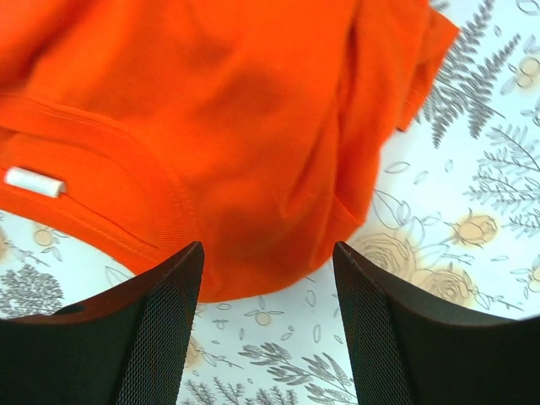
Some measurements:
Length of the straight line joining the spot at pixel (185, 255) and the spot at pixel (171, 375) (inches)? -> About 1.6 inches.
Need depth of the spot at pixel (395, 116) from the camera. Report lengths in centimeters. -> About 15.5 centimeters.
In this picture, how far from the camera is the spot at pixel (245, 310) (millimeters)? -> About 207 millimeters.
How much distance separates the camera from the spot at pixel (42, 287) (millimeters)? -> About 222 millimeters.
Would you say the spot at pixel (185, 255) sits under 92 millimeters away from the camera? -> No.
